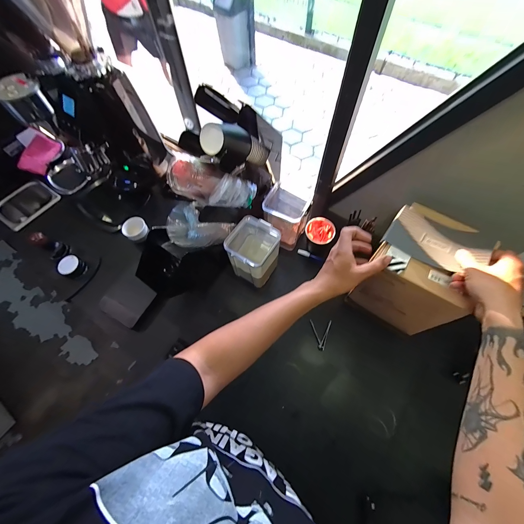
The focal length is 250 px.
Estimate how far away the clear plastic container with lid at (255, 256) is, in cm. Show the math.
Opposite edges: (269, 223), (236, 275)
Actual size across the line of sight ~ 16.6 cm
Size in pixels = sqrt((269 - 236)**2 + (275 - 223)**2) = 62 px
Depth = focal length * actual size / size in pixels = 250 * 16.6 / 62 = 66.9 cm
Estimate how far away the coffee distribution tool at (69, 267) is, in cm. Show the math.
Opposite edges: (56, 266), (87, 266)
Actual size across the line of sight ~ 9.2 cm
Size in pixels = 87 - 56 = 31 px
Depth = focal length * actual size / size in pixels = 250 * 9.2 / 31 = 74.2 cm
